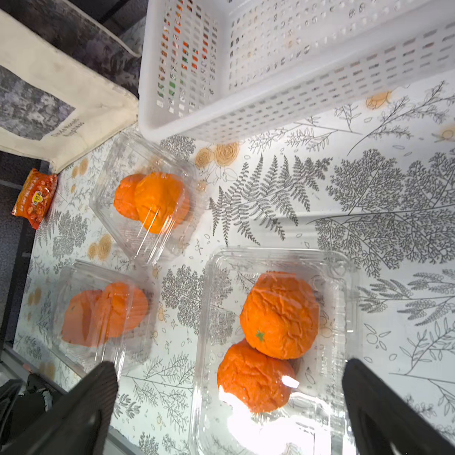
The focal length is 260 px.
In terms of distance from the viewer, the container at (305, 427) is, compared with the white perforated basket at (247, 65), closer.
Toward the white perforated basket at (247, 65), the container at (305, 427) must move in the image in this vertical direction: up.
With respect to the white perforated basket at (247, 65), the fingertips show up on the left side of the frame.
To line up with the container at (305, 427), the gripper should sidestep right.
